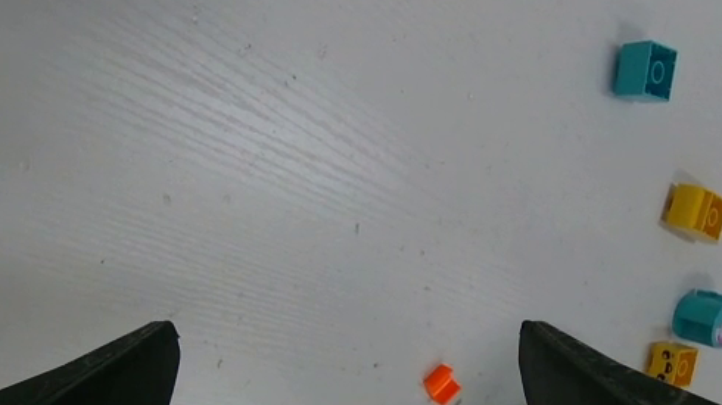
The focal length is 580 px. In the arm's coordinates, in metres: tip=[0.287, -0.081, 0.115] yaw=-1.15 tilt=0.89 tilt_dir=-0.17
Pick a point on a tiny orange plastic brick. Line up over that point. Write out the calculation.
Tiny orange plastic brick: at (442, 388)
Where the gripper would land: (205, 271)
Offset right in the picture ≈ 0.128 m
Offset up in the picture ≈ -0.080 m
Picture right, in the arm's axes = (cos(yaw), sin(yaw)) = (cos(-1.15), sin(-1.15)) = (0.408, -0.913)
Picture up, in the arm's axes = (-sin(yaw), cos(yaw)) = (0.913, 0.408)
Move = offset right × picture right + offset up × picture up = 0.128 × (0.408, -0.913) + (-0.080) × (0.913, 0.408) = (-0.021, -0.150) m
Target = tip + move = (0.287, -0.081) + (-0.021, -0.150) = (0.266, -0.231) m
Length of the move = √((-0.021)² + (-0.150)²) = 0.151 m
Already lined up (within 0.02 m)? 0.151 ≥ 0.02, so no
